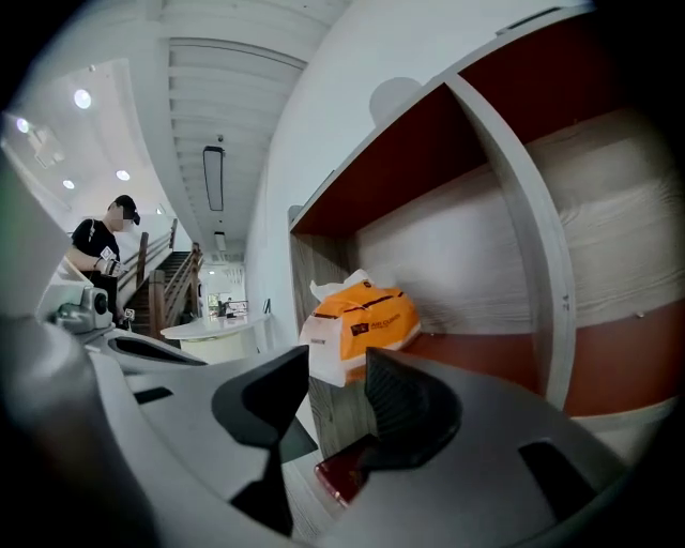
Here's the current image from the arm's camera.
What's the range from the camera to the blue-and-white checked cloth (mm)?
not in view
Is the point at <441, 224> more remote from the camera than the point at <271, 278>? Write 1 for yes and 0 for no.
0
